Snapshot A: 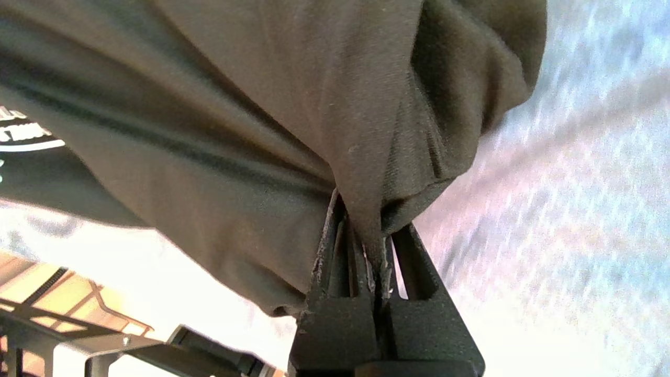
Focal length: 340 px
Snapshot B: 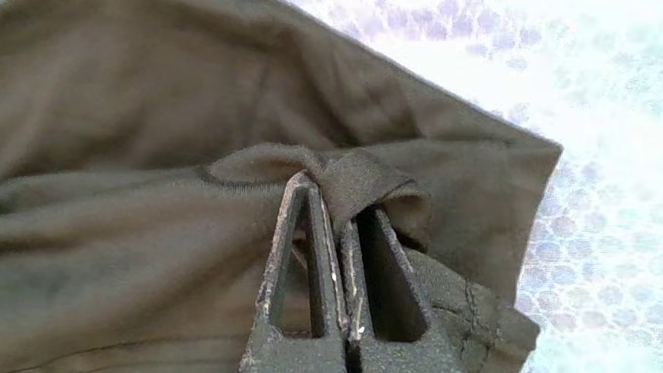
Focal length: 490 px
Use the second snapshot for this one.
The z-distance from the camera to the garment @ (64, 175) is 16cm.
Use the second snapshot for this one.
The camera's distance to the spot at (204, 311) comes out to 15cm.
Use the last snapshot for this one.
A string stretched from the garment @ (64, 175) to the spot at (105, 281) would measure 4cm.
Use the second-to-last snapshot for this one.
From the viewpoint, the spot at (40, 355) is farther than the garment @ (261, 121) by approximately 31cm.
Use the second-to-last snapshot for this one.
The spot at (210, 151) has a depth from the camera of 16cm.
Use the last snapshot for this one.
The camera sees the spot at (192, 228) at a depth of 15cm.
